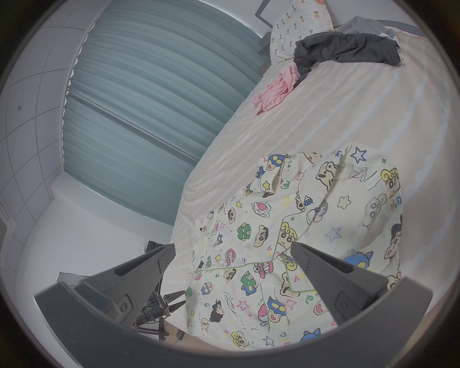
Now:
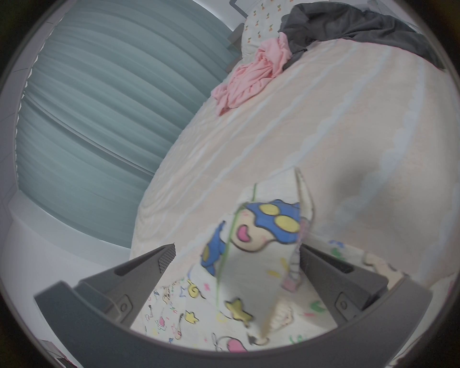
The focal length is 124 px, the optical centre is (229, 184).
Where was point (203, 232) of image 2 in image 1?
[250, 169]
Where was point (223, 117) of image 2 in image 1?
[259, 116]
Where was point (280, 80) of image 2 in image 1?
[291, 95]
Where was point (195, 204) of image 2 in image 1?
[245, 161]
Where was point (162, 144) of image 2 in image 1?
[206, 135]
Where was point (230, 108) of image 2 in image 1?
[263, 110]
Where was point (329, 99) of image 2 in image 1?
[306, 109]
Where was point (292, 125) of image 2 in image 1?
[290, 122]
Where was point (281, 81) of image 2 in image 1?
[291, 96]
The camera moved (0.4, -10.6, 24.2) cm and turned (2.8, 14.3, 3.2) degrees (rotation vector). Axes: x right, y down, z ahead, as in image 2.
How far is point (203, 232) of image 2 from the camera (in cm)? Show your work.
In image 1: (250, 169)
Lens distortion: small
Without the rotation = (250, 169) rotated by (-2.8, -14.3, -3.2) degrees = (218, 175)
Disparity in y = 175 − 232 = -57 px
Pixels from centre = 175 − 184 = -9 px
Depth = (focal length × move down − pixels from centre × move ahead) ÷ disparity = (124 × (-10.6) − (-9) × 24.2) ÷ (-57) = (-1314.4 − (-217.8)) ÷ (-57) = -1096.6 ÷ (-57) = 19.2 cm
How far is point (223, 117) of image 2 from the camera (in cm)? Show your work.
In image 1: (259, 116)
Lens distortion: too large to triangulate
Depth ≈ 34.1 cm
